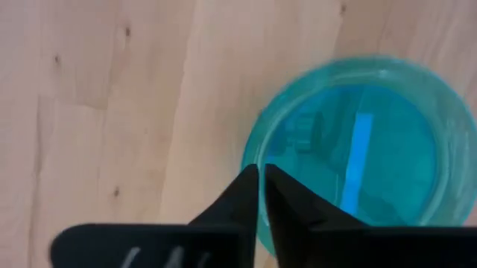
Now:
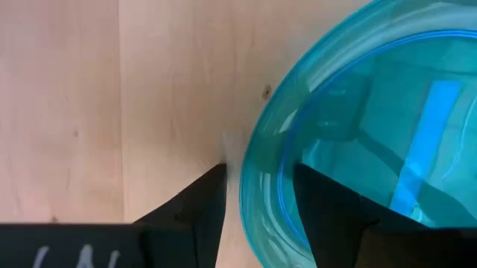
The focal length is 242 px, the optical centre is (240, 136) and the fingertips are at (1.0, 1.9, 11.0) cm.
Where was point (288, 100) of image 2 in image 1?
[266, 123]
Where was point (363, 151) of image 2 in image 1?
[317, 161]
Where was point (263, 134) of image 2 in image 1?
[252, 144]
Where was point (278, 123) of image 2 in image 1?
[261, 138]
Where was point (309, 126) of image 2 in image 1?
[281, 140]
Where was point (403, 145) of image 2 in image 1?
[342, 157]
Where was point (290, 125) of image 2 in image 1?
[269, 139]
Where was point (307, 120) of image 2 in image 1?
[280, 136]
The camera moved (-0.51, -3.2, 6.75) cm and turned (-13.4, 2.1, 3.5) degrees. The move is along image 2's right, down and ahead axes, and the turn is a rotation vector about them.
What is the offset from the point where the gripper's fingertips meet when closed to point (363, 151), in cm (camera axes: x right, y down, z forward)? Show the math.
Match in image 1: (317, 161)
Lens distortion: small
Without the rotation = (317, 161) rotated by (13.4, -2.1, -3.5) degrees = (307, 100)
Parallax in x = 307 - 363 = -56 px
Pixels from centre = 307 - 240 = 67 px
Depth = (focal length × move right - pixels from centre × move ahead) / parallax = (242 × (-0.51) - 67 × 6.75) / (-56) = (-123.42 - 452.25) / (-56) = -575.67 / (-56) = 10.3 cm
Right of the camera = (x - centre x) × depth / focal length = (363 - 240) × 10.3 / 242 = 5.2 cm
Down from the camera = (y - centre y) × depth / focal length = (151 - 136) × 10.3 / 242 = 0.6 cm
From the fingertips = (right, down, depth) - fingertips = (5.2, 0.6, 10.3) - (1.0, 1.9, 11.0) = (4.2, -1.3, -0.7) cm
Between the fingers? maybe
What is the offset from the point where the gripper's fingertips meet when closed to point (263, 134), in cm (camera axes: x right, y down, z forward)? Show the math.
Match in image 1: (252, 144)
Lens distortion: small
Without the rotation = (252, 144) rotated by (13.4, -2.1, -3.5) degrees = (242, 86)
Parallax in y = 86 - 134 = -48 px
Pixels from centre = 86 - 136 = -50 px
Depth = (focal length × move down - pixels from centre × move ahead) / parallax = (242 × (-3.2) - (-50) × 6.75) / (-48) = (-774.4 - (-337.5)) / (-48) = -436.9 / (-48) = 9.1 cm
Right of the camera = (x - centre x) × depth / focal length = (263 - 240) × 9.1 / 242 = 0.9 cm
Down from the camera = (y - centre y) × depth / focal length = (134 - 136) × 9.1 / 242 = -0.1 cm
From the fingertips = (right, down, depth) - fingertips = (0.9, -0.1, 9.1) - (1.0, 1.9, 11.0) = (-0.1, -2.0, -1.9) cm
Between the fingers? no
